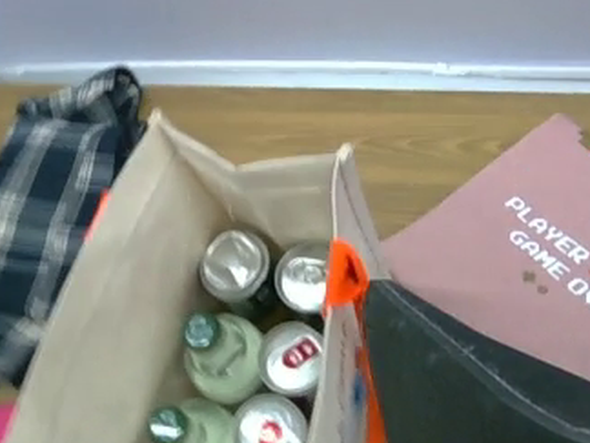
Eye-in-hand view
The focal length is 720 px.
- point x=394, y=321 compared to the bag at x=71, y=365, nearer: point x=394, y=321
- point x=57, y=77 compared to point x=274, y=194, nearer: point x=274, y=194
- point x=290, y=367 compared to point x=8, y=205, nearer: point x=290, y=367
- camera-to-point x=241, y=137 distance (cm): 77.0
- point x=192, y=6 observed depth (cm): 74.2
